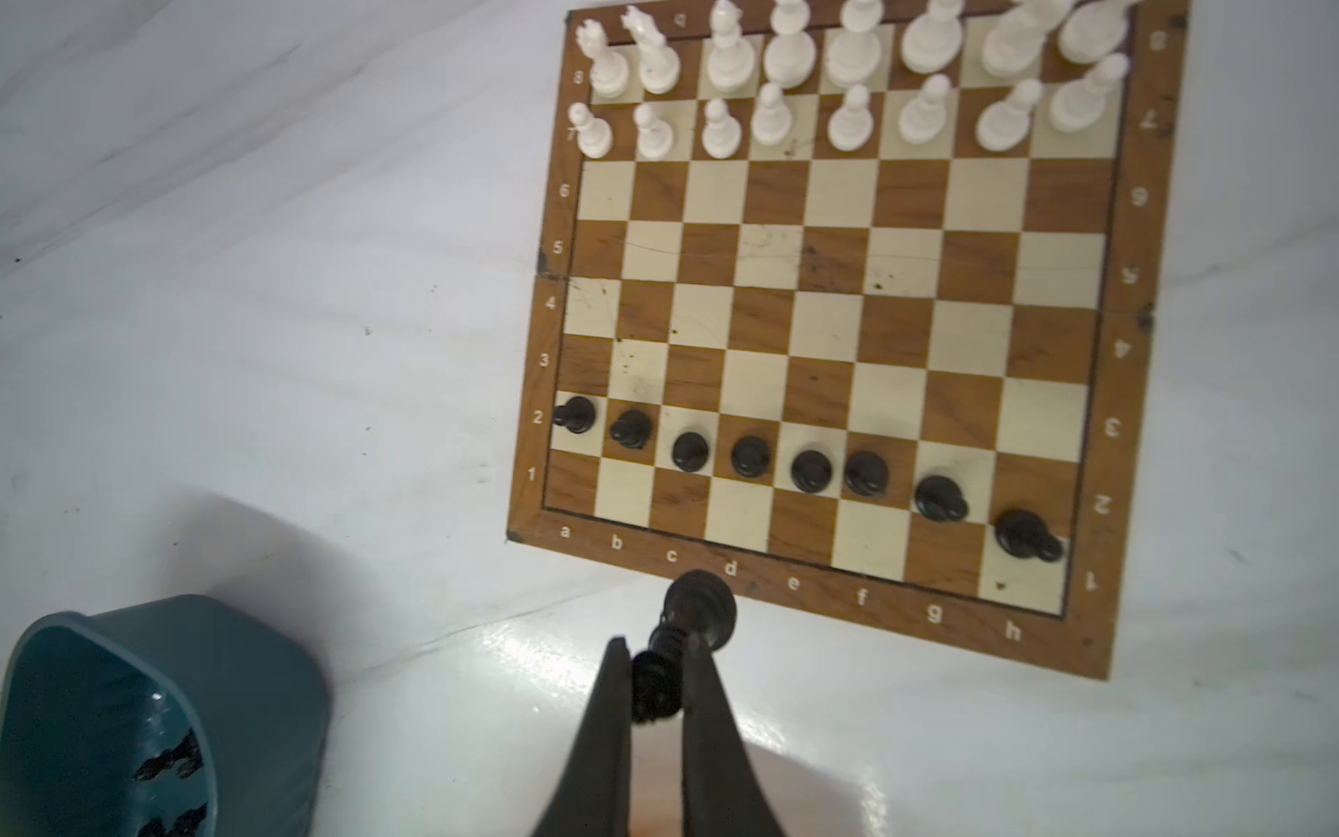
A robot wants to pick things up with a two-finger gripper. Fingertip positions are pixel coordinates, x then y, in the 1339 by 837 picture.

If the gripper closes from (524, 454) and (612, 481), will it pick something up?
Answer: No

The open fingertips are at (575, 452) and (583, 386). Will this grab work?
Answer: Yes

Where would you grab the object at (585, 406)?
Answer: [[547, 417], [612, 415]]

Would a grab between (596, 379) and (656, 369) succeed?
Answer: No

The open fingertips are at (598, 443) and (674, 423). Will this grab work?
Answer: Yes

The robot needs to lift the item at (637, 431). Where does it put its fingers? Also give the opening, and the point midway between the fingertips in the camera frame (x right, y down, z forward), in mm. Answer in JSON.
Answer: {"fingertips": [[626, 373], [642, 486]], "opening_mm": 47, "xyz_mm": [-8, 13, 206]}

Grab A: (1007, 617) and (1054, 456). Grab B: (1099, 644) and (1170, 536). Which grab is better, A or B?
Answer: A

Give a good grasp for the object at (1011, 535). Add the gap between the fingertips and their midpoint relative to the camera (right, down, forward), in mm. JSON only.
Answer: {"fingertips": [[978, 506], [1068, 561]], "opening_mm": 31, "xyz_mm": [130, 45, 163]}

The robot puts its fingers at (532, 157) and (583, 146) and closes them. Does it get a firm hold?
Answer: No

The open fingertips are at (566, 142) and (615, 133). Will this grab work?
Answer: Yes

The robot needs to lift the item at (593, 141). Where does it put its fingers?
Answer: [[566, 158], [622, 118]]

